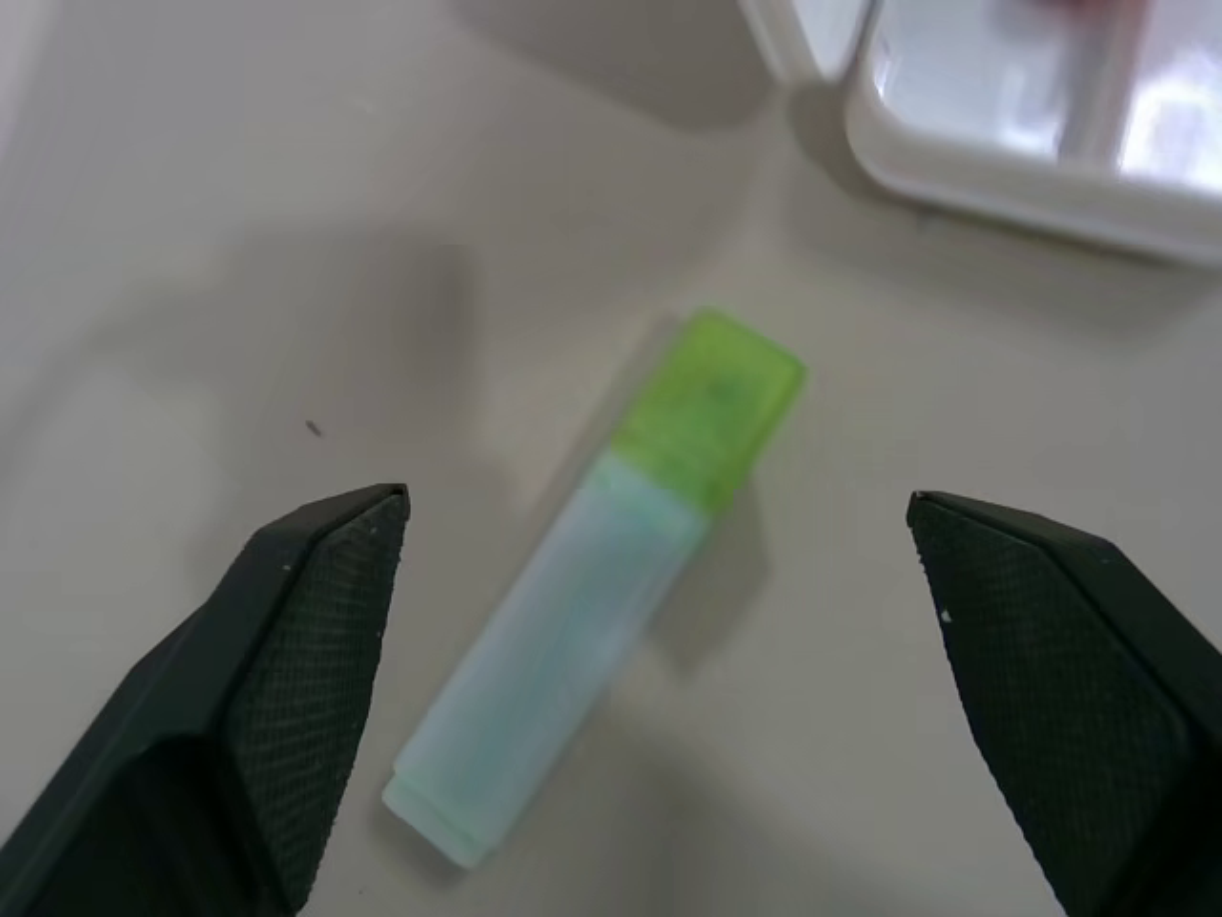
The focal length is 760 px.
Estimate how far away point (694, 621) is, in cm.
13.9
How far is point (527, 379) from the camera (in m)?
0.156
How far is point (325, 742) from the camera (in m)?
0.073
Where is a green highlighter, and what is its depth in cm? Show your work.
Pixel: (602, 583)
Edge pixels: (425, 838), (758, 336)
Span in the image = √((758 − 425)² + (838 − 336)²) = 602 px
Real span ≈ 11.1 cm
Depth = focal length × real span / span in the image = 760 × 11.1 / 602 = 14.0 cm
